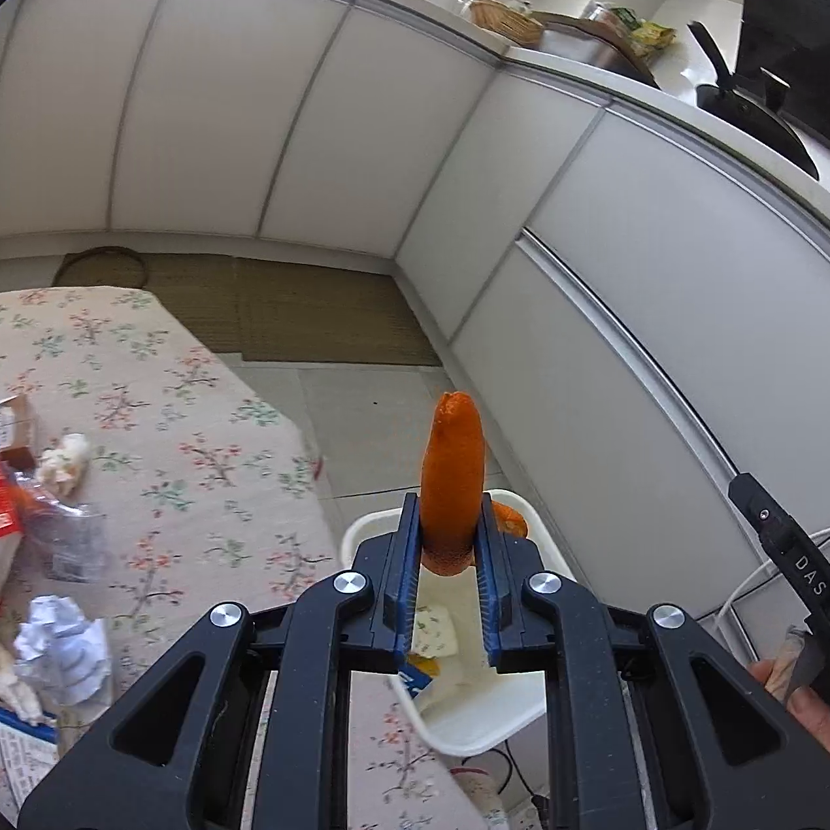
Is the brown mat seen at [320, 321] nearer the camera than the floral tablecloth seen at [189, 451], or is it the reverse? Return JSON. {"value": "floral tablecloth"}
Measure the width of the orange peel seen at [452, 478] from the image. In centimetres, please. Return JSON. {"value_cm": 1.5}
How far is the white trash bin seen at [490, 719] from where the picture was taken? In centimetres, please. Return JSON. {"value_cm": 29.0}
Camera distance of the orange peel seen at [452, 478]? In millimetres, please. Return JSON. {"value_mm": 96}
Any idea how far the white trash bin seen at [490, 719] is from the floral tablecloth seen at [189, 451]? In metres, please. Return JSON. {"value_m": 0.359}
